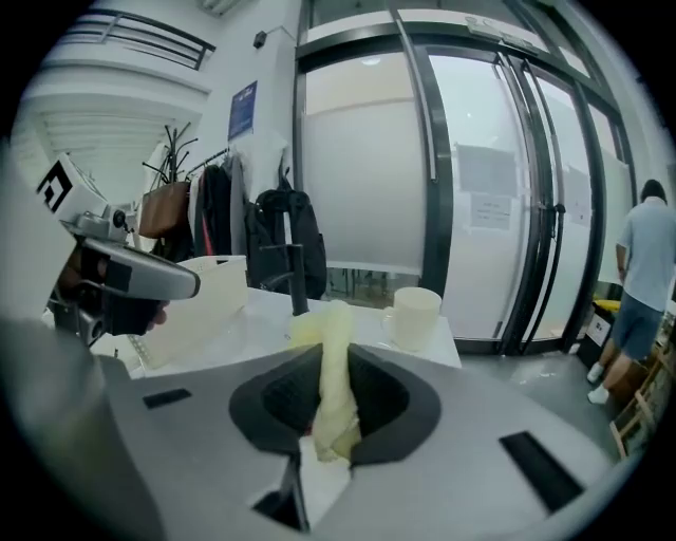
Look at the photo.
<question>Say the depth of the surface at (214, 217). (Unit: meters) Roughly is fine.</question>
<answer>Looks like 0.69 meters.</answer>
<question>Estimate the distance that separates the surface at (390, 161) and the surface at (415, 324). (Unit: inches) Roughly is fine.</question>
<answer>About 42 inches apart.</answer>
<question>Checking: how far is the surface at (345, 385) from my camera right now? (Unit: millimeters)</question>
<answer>Roughly 95 millimeters.</answer>
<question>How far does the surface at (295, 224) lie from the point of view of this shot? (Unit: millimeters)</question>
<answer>Roughly 646 millimeters from the viewpoint.</answer>
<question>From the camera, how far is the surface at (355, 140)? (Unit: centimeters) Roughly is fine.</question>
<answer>Estimated at 94 centimeters.</answer>
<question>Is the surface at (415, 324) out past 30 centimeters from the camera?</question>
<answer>No</answer>
